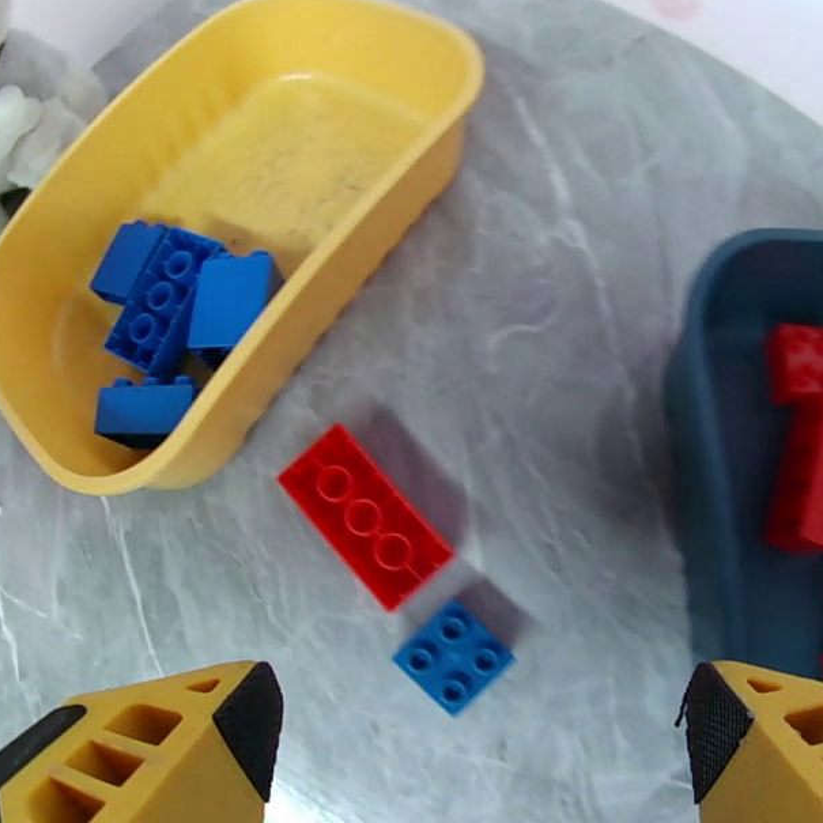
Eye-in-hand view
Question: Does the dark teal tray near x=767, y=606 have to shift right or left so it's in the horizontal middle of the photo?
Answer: left

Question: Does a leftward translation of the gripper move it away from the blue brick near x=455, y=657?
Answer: no

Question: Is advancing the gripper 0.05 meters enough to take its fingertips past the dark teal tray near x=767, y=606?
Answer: no

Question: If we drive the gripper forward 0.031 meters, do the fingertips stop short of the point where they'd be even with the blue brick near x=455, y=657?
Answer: yes

